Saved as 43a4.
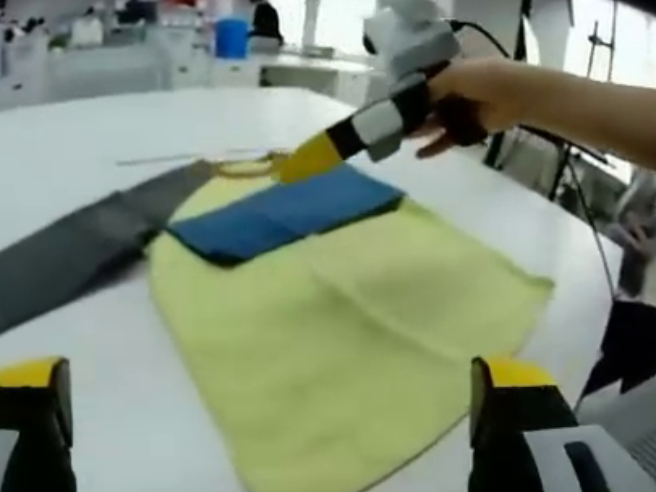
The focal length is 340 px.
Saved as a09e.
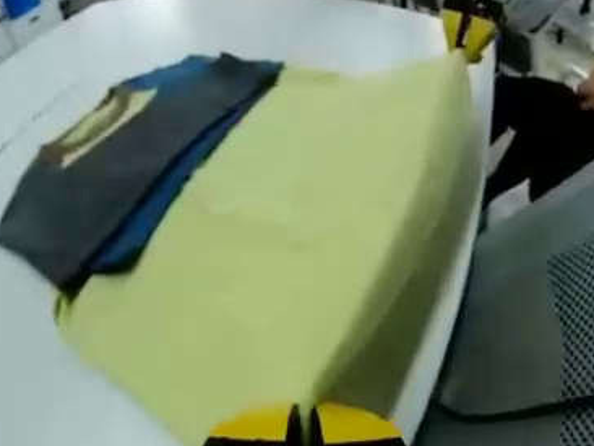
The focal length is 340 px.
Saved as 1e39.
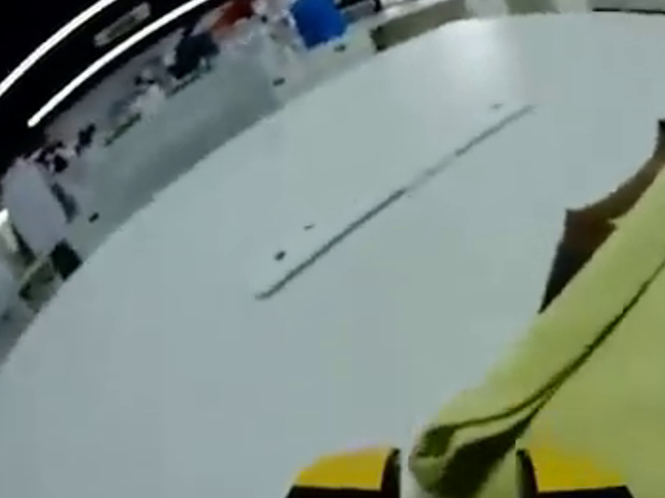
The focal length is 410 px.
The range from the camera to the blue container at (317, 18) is 226.5cm.
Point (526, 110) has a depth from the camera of 31.4cm.
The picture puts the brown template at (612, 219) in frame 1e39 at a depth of 16.5cm.
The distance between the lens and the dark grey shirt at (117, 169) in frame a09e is 28.1cm.
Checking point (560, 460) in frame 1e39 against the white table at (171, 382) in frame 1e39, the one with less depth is point (560, 460) in frame 1e39.
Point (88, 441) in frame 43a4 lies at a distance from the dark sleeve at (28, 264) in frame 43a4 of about 18.9cm.
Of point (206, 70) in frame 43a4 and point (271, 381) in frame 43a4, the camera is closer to point (271, 381) in frame 43a4.
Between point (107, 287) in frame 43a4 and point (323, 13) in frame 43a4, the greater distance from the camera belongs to point (323, 13) in frame 43a4.
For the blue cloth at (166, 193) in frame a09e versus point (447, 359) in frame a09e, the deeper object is the blue cloth at (166, 193) in frame a09e.
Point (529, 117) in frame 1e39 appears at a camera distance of 29.9cm.
